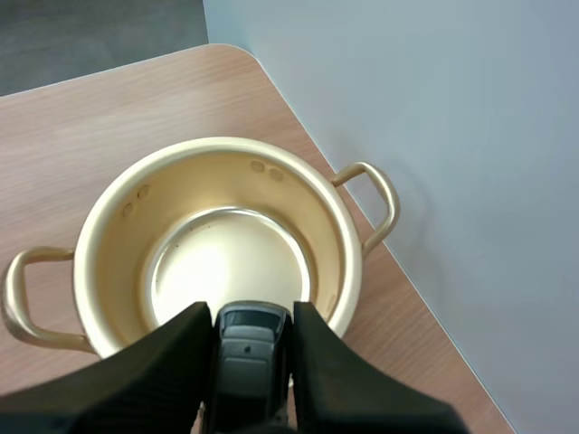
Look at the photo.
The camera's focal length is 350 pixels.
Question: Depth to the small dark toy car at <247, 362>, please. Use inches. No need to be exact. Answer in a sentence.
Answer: Looking through the camera, the small dark toy car at <247, 362> is about 4 inches away.

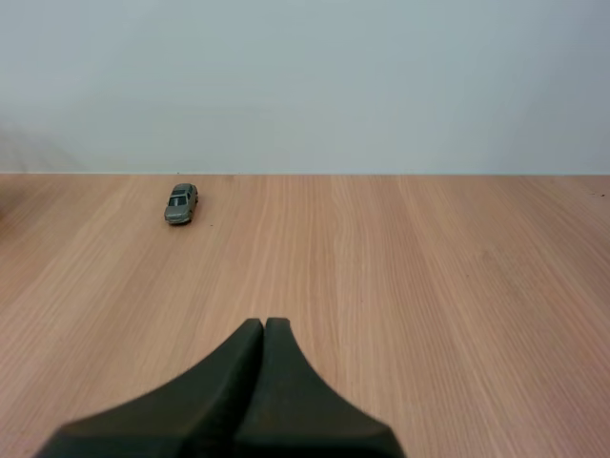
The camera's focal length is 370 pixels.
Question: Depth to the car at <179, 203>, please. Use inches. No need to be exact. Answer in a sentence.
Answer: Looking through the camera, the car at <179, 203> is about 16 inches away.

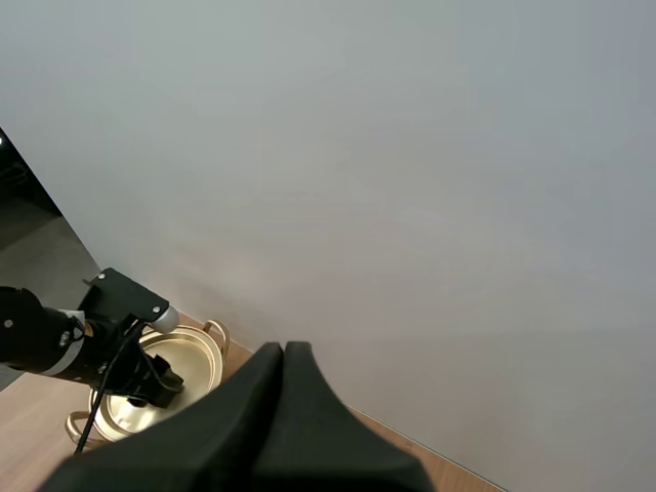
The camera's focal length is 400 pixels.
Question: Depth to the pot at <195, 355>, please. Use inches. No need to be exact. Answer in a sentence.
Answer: Looking through the camera, the pot at <195, 355> is about 22 inches away.

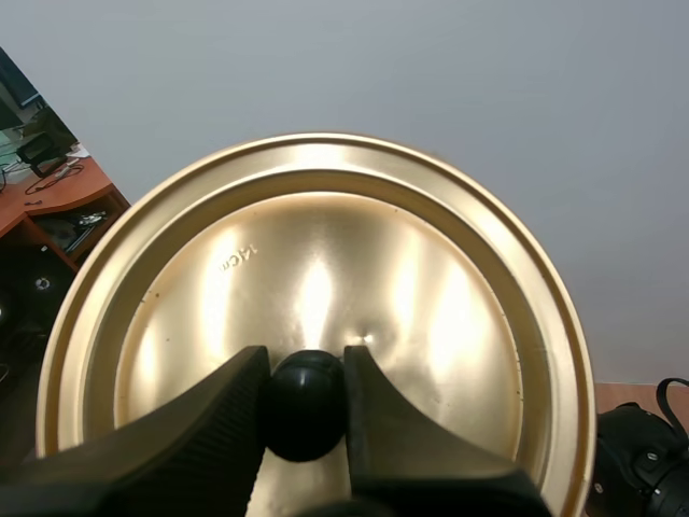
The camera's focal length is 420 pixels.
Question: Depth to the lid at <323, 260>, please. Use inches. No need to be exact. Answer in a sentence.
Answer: Looking through the camera, the lid at <323, 260> is about 6 inches away.

